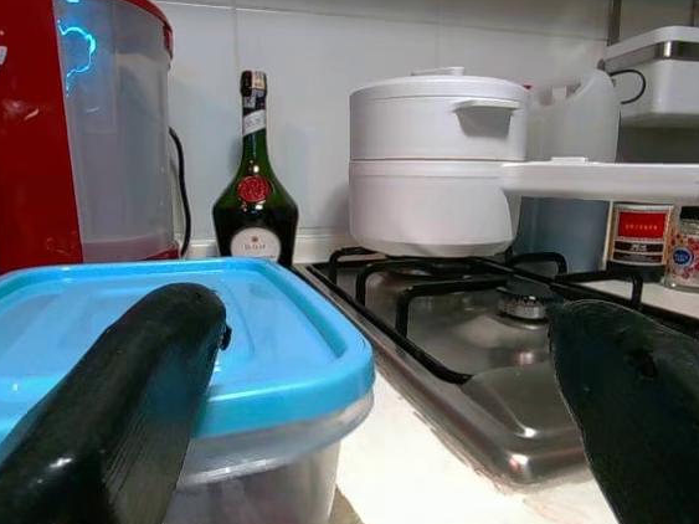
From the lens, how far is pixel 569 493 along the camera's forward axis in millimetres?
192

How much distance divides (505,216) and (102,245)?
14.31 inches

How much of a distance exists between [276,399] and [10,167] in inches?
15.13

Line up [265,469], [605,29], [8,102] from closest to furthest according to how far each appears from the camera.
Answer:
[265,469] < [8,102] < [605,29]

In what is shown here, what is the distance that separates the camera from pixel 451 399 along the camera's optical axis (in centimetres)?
25.0

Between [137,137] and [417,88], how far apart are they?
9.96 inches

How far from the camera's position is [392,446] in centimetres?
22.7

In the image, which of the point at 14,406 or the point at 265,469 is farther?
the point at 265,469

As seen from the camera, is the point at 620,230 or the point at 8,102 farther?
the point at 620,230

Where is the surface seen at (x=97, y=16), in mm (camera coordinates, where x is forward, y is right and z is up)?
(393, -198, 193)

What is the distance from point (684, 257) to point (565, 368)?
1.848 feet

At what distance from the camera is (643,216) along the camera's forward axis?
57.2 centimetres

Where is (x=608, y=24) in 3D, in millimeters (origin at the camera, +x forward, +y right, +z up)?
(772, 397, 364)

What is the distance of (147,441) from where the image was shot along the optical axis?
0.215 ft

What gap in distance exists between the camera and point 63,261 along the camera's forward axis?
409 millimetres

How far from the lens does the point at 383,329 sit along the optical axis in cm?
36.1

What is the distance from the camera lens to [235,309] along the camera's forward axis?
7.41 inches

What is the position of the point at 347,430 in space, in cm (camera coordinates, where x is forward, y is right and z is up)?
(12.6, -0.1, -4.3)

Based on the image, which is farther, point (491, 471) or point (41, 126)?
point (41, 126)

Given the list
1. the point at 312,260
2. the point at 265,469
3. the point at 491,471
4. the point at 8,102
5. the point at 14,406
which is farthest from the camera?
the point at 312,260

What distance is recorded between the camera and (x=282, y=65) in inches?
24.96

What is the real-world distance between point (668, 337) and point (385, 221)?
1.376ft

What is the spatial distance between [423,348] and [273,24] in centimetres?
48.2
